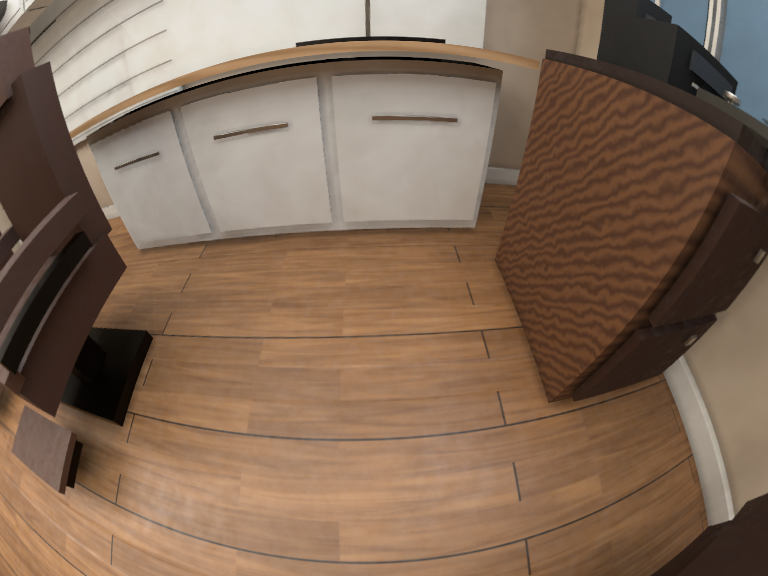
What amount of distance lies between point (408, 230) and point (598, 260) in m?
1.03

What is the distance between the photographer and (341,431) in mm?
838

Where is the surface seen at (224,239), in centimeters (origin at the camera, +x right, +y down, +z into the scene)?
(-92.3, -28.1, 151.9)

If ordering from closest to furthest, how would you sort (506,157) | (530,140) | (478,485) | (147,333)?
1. (478,485)
2. (530,140)
3. (147,333)
4. (506,157)

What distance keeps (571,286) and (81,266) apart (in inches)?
63.31

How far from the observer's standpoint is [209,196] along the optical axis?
127.2cm

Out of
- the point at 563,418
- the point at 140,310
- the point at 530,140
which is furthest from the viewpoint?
the point at 140,310

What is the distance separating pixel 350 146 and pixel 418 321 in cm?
79.2

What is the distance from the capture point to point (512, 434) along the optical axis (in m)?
0.81

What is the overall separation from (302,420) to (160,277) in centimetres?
118.6

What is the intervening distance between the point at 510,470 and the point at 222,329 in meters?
1.19

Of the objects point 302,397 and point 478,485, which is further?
point 302,397

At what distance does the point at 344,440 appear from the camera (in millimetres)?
818

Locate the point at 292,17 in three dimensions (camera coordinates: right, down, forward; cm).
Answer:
(-49.7, -147.0, 106.6)

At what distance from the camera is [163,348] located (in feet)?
3.32

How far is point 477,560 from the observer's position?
1.783ft

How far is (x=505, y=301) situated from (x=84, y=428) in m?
1.97

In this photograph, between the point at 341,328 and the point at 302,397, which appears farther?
the point at 341,328

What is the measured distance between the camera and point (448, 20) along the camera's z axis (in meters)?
1.12

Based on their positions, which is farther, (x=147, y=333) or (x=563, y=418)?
(x=147, y=333)

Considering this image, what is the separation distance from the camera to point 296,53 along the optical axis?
774mm

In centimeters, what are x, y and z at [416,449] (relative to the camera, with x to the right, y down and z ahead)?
(9.8, 48.9, 79.8)

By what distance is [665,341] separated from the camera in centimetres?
55.9
